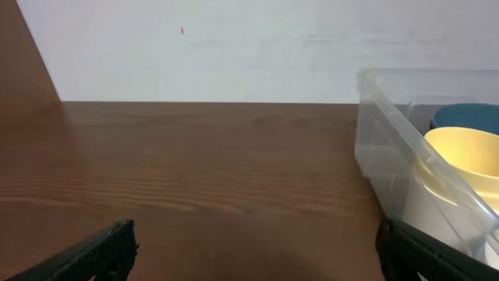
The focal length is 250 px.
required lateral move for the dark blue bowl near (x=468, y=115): right
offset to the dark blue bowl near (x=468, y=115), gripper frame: right 12 inches, down 2 inches and forward 10 inches
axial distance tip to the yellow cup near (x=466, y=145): 6 inches
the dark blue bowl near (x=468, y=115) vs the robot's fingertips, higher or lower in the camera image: higher
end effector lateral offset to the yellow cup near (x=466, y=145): right 8 inches
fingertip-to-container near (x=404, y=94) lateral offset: right 9 inches
